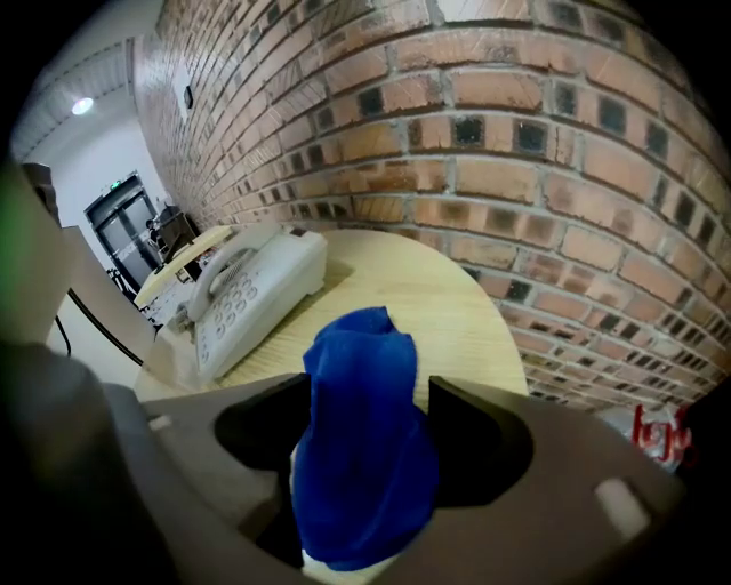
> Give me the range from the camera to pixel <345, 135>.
242 mm
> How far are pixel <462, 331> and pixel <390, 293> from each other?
93 mm
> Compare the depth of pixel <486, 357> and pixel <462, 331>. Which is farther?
Pixel <462, 331>
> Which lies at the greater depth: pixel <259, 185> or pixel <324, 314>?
Pixel <259, 185>
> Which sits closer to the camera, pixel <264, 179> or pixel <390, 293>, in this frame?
Pixel <390, 293>
